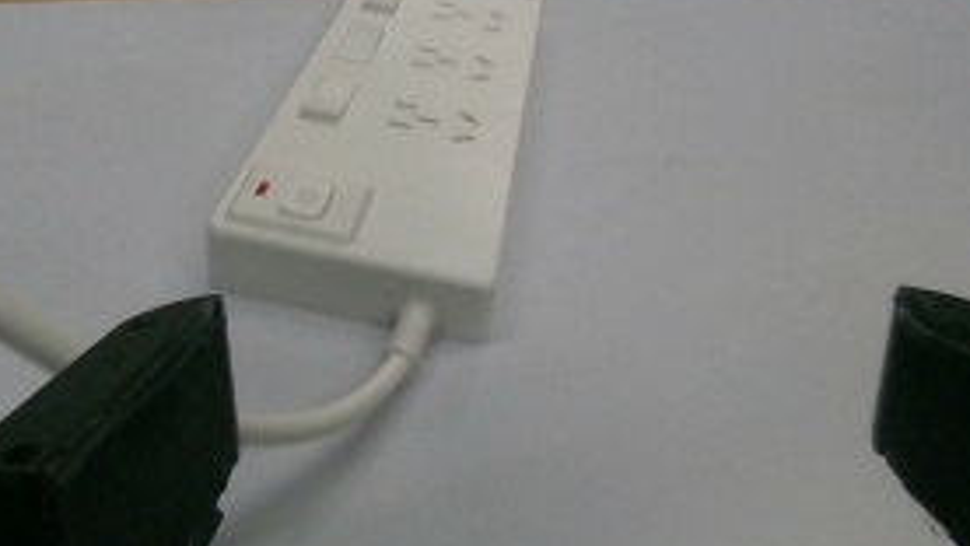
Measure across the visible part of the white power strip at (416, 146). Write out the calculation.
Real span: about 8.4 cm
Endpoints: (273, 118), (514, 165)
Span in the image = sqrt((514 - 273)^2 + (165 - 118)^2) = 246 px
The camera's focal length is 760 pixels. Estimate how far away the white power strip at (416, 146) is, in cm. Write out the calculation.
Distance from the camera = focal length * real span / span in the image = 760 * 8.4 / 246 = 26.0 cm
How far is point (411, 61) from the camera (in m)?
0.30
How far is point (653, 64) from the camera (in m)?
0.39
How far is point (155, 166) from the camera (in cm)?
27.2
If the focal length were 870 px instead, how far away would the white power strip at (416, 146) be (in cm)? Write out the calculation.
Distance from the camera = focal length * real span / span in the image = 870 * 8.4 / 246 = 29.7 cm
